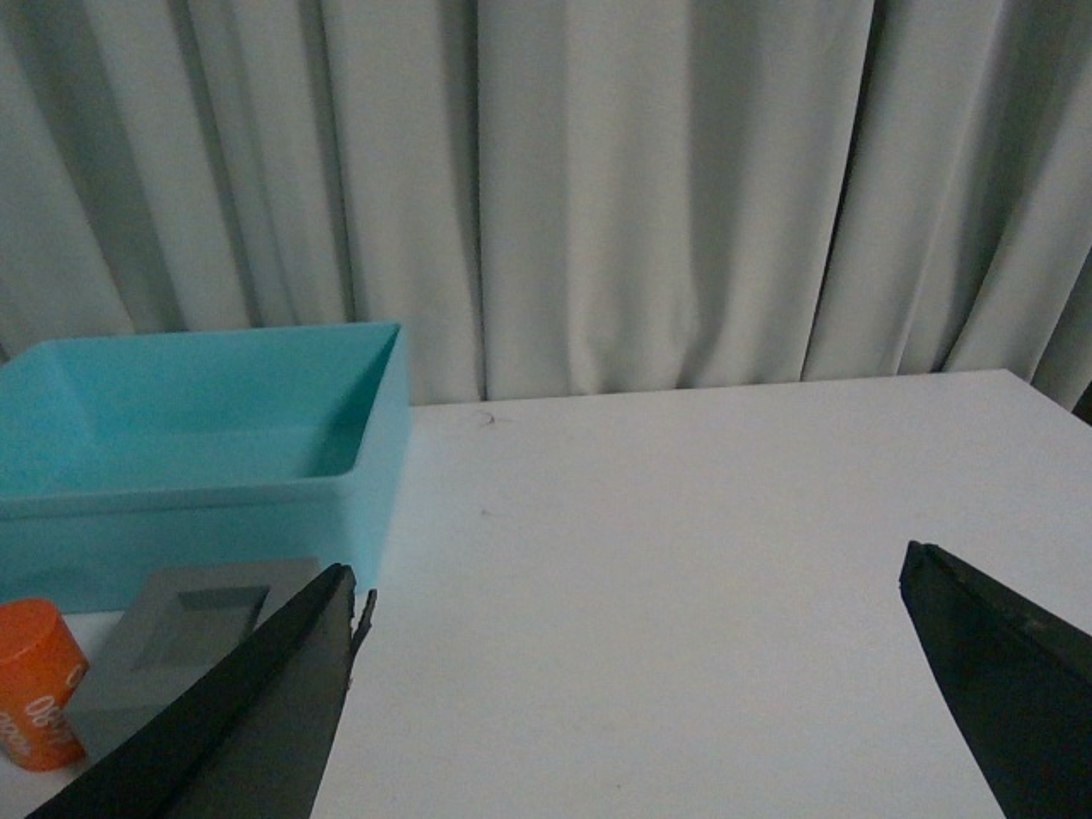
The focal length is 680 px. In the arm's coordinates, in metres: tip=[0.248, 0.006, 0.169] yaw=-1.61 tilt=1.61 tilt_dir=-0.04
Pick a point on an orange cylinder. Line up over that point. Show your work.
Orange cylinder: pixel (43, 664)
Where the gripper would land: below the picture
Offset right in the picture ≈ -0.261 m
Offset up in the picture ≈ 0.156 m
Picture right, in the arm's axes = (cos(yaw), sin(yaw)) = (cos(-1.61), sin(-1.61)) = (-0.039, -0.999)
Picture up, in the arm's axes = (-sin(yaw), cos(yaw)) = (0.999, -0.039)
Move = offset right * picture right + offset up * picture up = -0.261 * (-0.039, -0.999) + 0.156 * (0.999, -0.039) = (0.166, 0.255) m
New position = tip + move = (0.248, 0.006) + (0.166, 0.255) = (0.414, 0.261) m
Length of the move = sqrt(0.166^2 + 0.255^2) = 0.304 m
Lined up already (within 0.02 m)? 0.304 >= 0.02, so no
